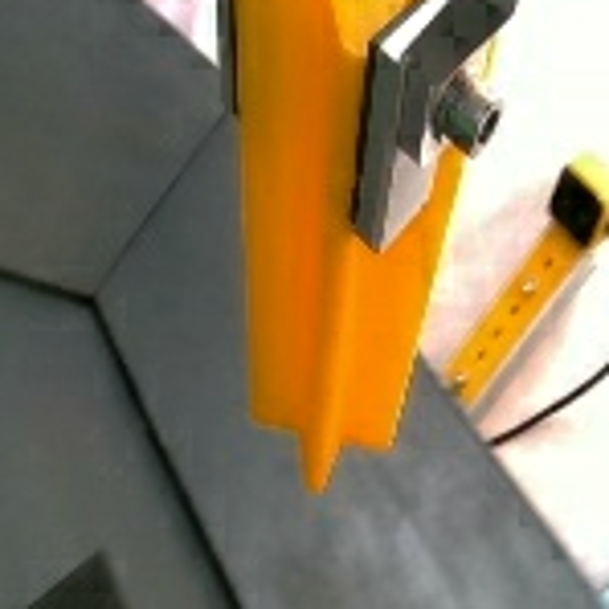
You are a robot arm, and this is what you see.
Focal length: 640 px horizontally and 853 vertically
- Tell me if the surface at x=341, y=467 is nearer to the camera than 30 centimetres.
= No
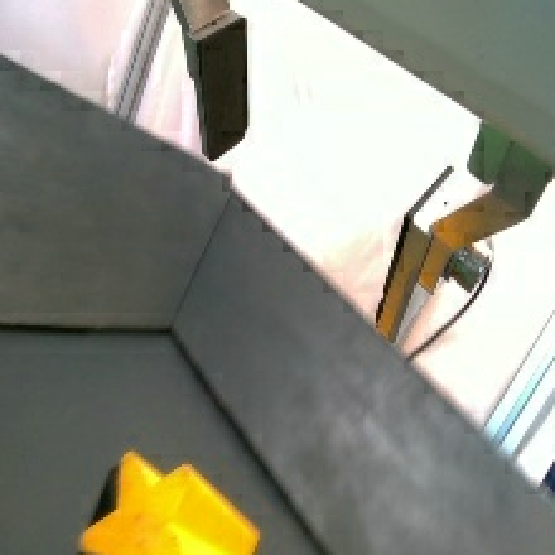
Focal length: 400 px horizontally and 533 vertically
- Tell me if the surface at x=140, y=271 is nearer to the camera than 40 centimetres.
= No
